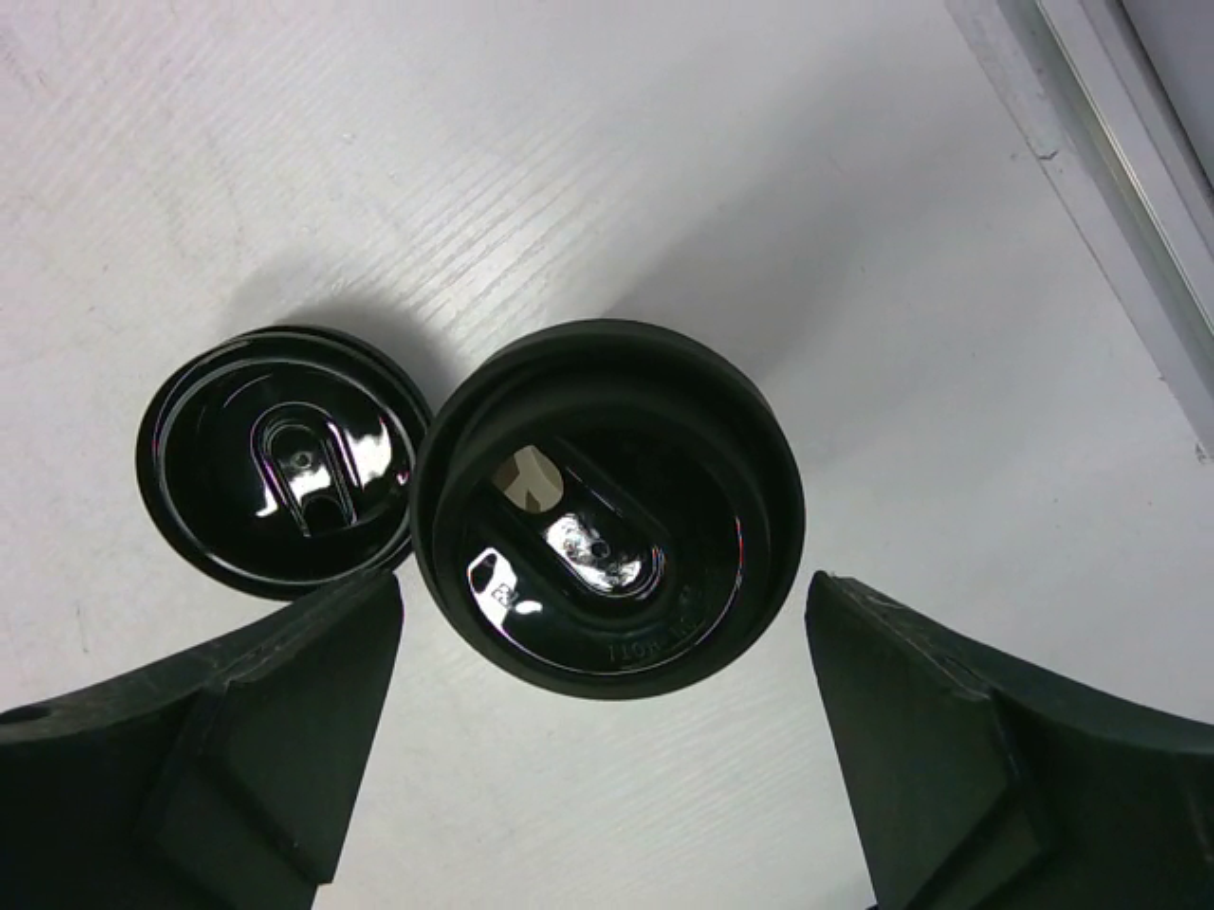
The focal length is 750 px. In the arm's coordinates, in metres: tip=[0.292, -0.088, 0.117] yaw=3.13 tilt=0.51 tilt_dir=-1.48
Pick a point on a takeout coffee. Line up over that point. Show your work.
Takeout coffee: pixel (607, 509)
Going straight down, the gripper lands at: (592, 521)
Gap right in the picture ≈ 0.003 m
Gap up in the picture ≈ 0.004 m
Picture right, in the arm's axes = (cos(yaw), sin(yaw)) = (cos(3.13), sin(3.13)) = (-1.000, 0.012)
Picture up, in the arm's axes = (-sin(yaw), cos(yaw)) = (-0.012, -1.000)
Move = gap right × picture right + gap up × picture up = 0.003 × (-1.000, 0.012) + 0.004 × (-0.012, -1.000) = (-0.003, -0.004) m
Target = tip + move = (0.292, -0.088) + (-0.003, -0.004) = (0.289, -0.092) m
Length of the move = √((-0.003)² + (-0.004)²) = 0.005 m
Already lined up (within 0.02 m)? 0.005 < 0.02, so yes
